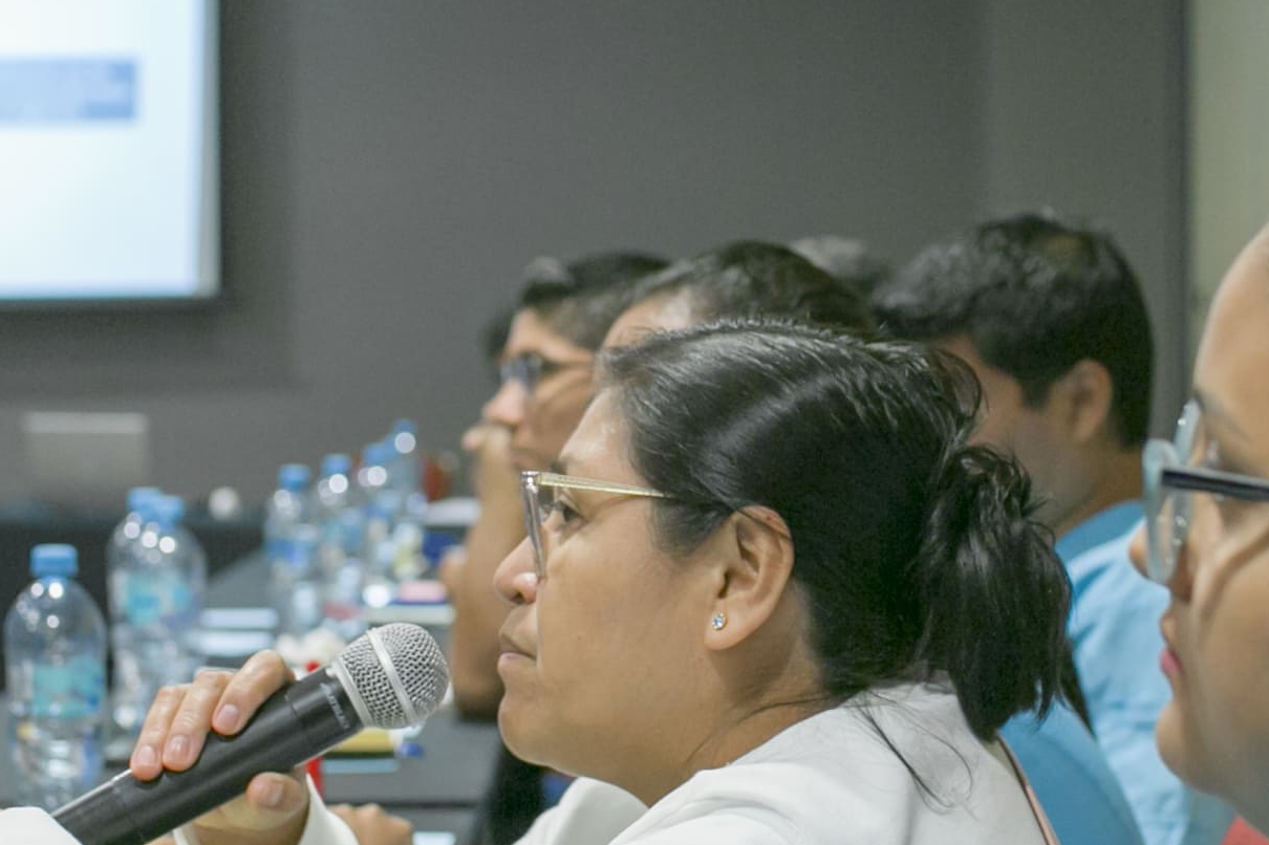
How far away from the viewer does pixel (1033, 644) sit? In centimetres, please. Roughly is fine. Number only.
159

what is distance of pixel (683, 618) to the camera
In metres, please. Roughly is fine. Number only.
1.59

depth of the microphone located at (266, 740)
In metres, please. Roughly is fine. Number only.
1.66

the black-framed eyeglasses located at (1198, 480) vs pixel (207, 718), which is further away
pixel (207, 718)

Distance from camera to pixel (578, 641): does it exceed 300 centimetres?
nope

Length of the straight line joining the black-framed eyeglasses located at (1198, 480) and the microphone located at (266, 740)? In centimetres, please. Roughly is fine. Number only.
60

